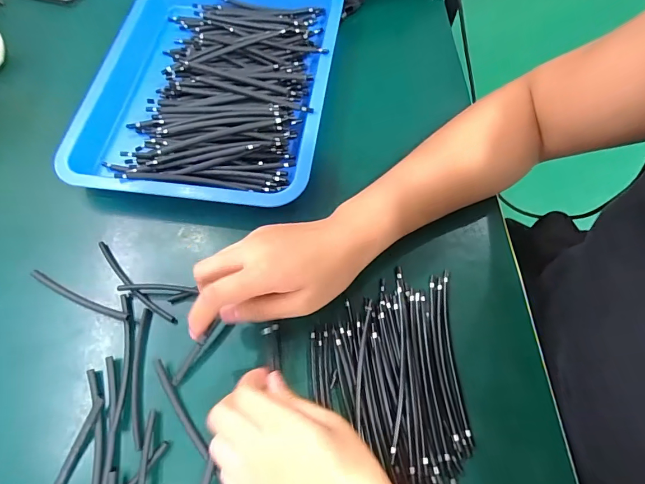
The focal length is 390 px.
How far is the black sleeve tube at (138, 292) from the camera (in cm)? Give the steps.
Opposite edges: (98, 243), (174, 324)
Physical size ~ 10.4 cm
Size in the image = sqrt((174 - 98)**2 + (324 - 243)**2) = 111 px
Depth = focal length * physical size / size in the image = 390 * 10.4 / 111 = 36.5 cm
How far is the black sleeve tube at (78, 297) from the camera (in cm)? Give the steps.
Opposite edges: (31, 274), (125, 320)
Physical size ~ 9.7 cm
Size in the image = sqrt((125 - 31)**2 + (320 - 274)**2) = 105 px
Depth = focal length * physical size / size in the image = 390 * 9.7 / 105 = 36.0 cm
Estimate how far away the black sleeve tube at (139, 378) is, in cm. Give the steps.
Opposite edges: (145, 307), (134, 444)
Physical size ~ 11.8 cm
Size in the image = sqrt((145 - 134)**2 + (444 - 307)**2) = 137 px
Depth = focal length * physical size / size in the image = 390 * 11.8 / 137 = 33.6 cm
